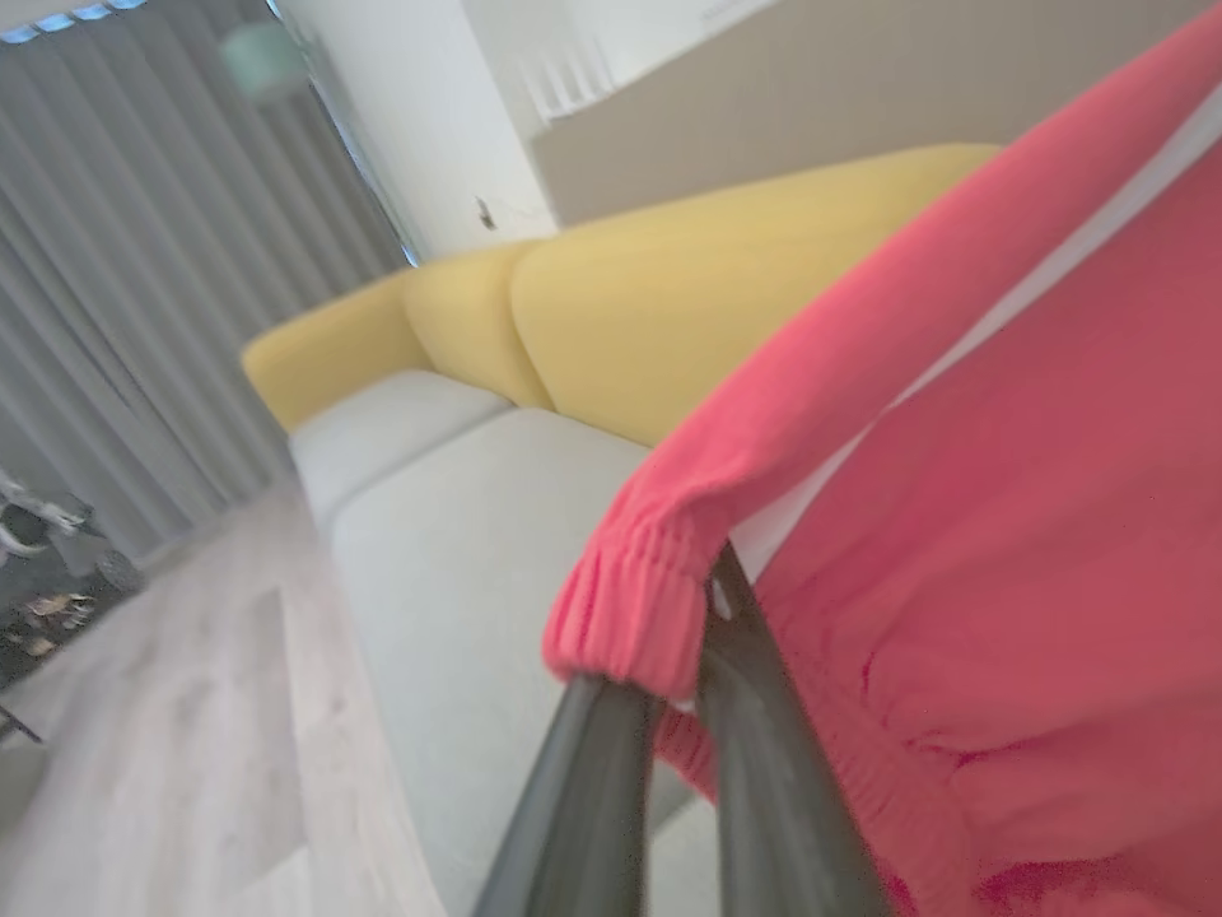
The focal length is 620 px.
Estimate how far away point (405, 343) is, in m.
2.465
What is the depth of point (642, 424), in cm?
117.1
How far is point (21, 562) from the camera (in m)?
2.276
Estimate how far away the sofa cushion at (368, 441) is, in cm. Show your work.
Actual size ~ 51.9 cm
Edge pixels: (303, 486), (455, 382)
Size in pixels = sqrt((455 - 303)**2 + (486 - 382)**2) = 184 px
Distance from the camera = focal length * actual size / size in pixels = 620 * 51.9 / 184 = 174.9 cm
